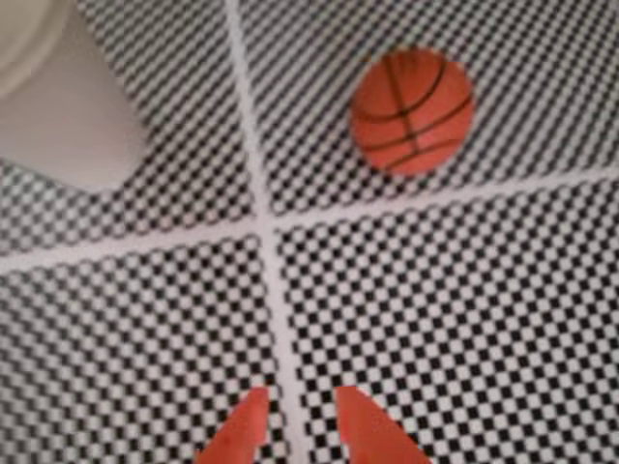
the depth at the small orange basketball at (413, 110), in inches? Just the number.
5.6

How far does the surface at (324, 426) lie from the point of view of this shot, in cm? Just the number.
16.5

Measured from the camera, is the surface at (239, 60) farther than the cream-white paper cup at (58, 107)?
yes

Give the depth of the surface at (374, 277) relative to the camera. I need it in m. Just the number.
0.179

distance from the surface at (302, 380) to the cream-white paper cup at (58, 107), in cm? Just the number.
15.6

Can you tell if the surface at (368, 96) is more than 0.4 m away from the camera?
no

